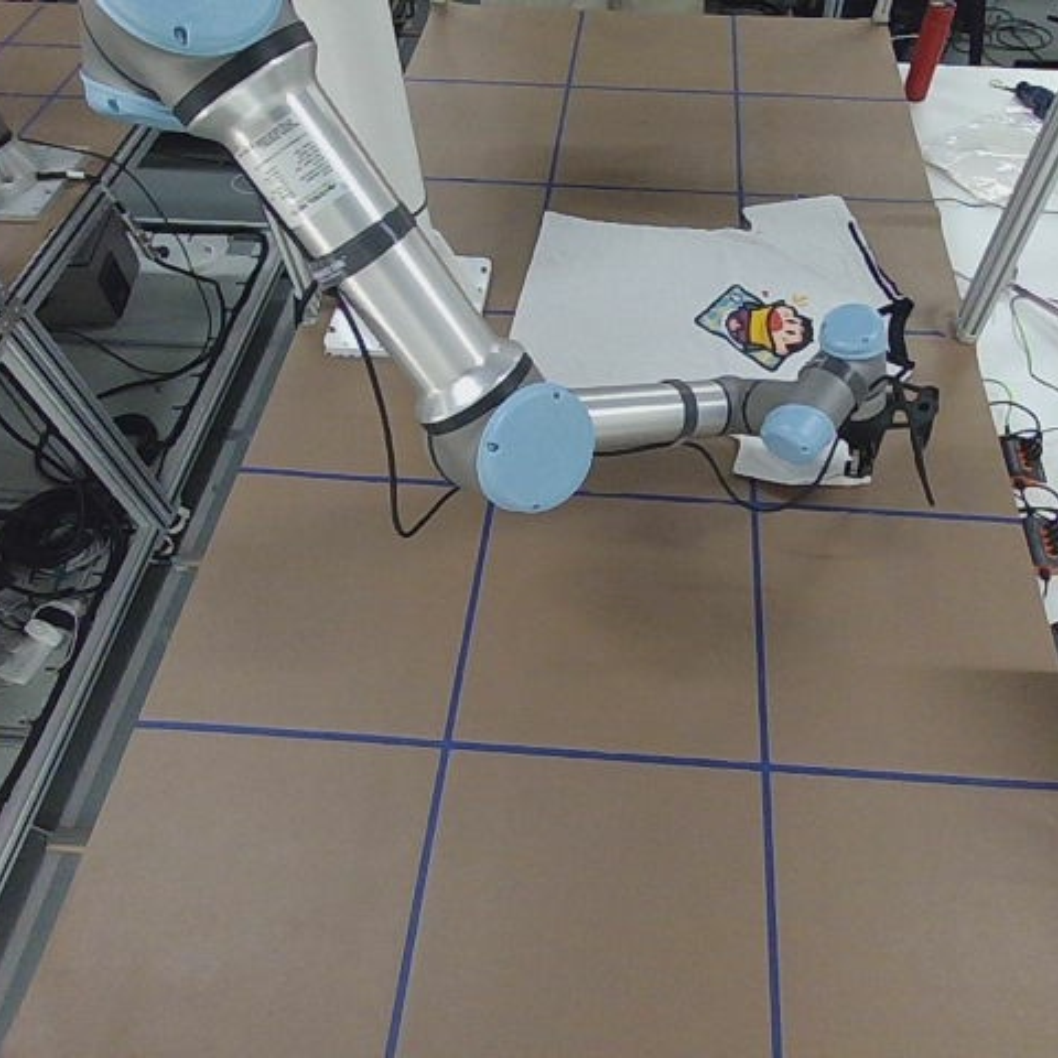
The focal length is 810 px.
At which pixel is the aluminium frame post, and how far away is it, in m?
(1054, 157), 1.141 m
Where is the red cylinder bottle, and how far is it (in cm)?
(933, 36), 198.0 cm
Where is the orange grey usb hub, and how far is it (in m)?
(1023, 457), 1.380 m
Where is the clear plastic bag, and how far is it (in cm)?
(988, 153), 196.9 cm
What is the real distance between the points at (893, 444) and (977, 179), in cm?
95.2
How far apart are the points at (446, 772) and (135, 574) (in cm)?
140.7
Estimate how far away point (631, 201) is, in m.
1.686
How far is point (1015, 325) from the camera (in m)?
1.612
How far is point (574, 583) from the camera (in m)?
1.155
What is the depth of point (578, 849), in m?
0.952
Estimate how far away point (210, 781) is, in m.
0.998
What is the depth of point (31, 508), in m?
2.062
